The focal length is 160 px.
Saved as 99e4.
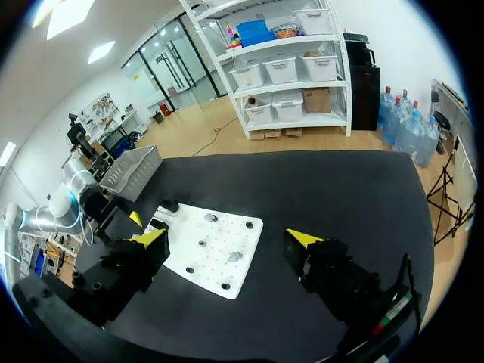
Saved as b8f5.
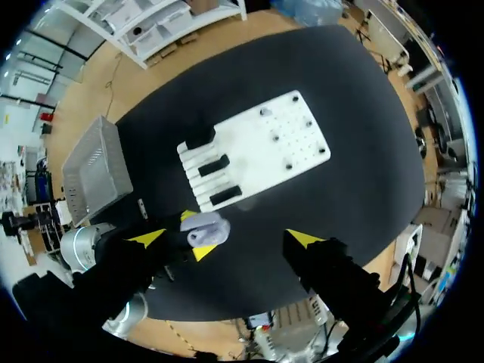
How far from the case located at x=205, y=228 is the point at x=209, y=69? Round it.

0.36 m

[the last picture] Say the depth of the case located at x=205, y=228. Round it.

0.17 m

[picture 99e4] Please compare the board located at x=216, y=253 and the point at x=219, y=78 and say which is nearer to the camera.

the board located at x=216, y=253

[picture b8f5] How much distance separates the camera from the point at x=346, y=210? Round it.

0.29 m

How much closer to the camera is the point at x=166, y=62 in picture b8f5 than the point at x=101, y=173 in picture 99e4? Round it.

0.56 m

